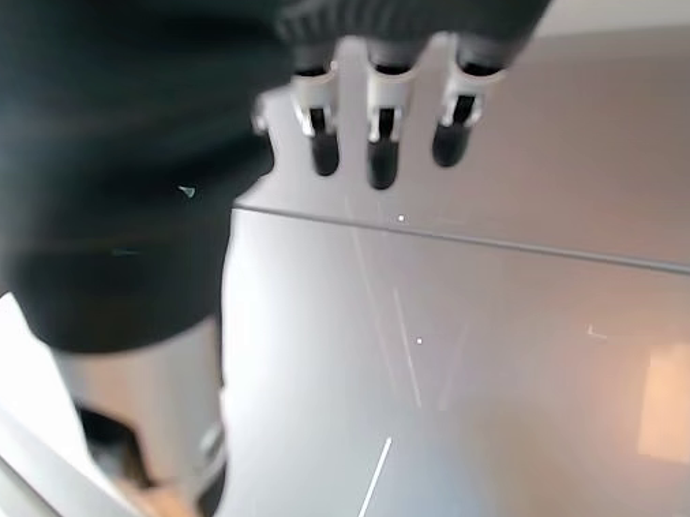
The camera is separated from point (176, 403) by 0.068m.
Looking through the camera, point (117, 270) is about 0.057m away.
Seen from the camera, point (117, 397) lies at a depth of 0.064m.
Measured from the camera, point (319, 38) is 0.074m away.
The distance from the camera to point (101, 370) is 0.062m.
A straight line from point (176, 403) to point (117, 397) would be 0.009m long.
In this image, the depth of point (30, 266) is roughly 0.054m.
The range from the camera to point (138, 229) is 0.055m.
